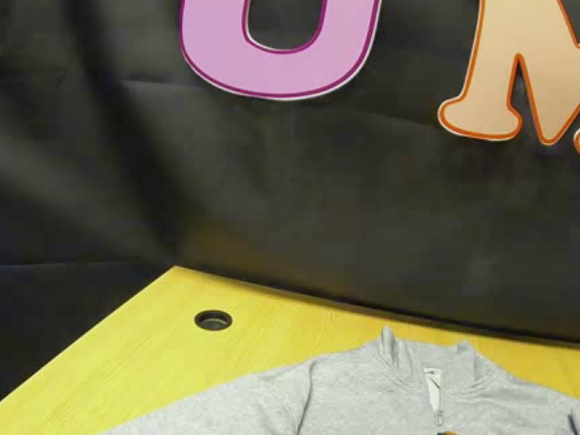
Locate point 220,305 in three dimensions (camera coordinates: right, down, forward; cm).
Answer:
(-10.4, 14.5, 61.2)

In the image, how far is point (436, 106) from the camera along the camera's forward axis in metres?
0.506

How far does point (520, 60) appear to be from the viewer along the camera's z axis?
1.507 feet

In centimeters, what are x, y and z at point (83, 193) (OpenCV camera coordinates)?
(-33.8, -5.2, 64.6)

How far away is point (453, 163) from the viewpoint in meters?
0.521

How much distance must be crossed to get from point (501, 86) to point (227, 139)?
37.7cm

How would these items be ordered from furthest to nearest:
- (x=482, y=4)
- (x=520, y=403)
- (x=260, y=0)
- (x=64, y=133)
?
1. (x=64, y=133)
2. (x=260, y=0)
3. (x=482, y=4)
4. (x=520, y=403)

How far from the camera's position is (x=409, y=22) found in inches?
19.04

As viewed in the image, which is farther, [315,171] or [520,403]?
[315,171]

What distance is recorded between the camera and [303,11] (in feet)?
1.675

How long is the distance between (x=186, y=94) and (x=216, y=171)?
13.7 centimetres

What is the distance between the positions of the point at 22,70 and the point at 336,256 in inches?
24.43

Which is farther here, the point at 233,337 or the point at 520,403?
the point at 233,337

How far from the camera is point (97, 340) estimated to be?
498 mm

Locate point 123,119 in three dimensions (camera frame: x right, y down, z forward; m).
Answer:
(-0.257, -0.175, 0.615)

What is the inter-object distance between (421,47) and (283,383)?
489 millimetres

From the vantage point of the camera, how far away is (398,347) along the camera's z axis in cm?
50.8

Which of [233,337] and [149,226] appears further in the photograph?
[149,226]

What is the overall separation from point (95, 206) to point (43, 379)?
0.338 metres

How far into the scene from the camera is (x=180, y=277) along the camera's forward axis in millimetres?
686

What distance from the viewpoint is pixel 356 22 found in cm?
49.5

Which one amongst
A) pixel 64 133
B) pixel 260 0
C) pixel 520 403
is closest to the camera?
pixel 520 403

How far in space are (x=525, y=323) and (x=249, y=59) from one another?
0.579 meters
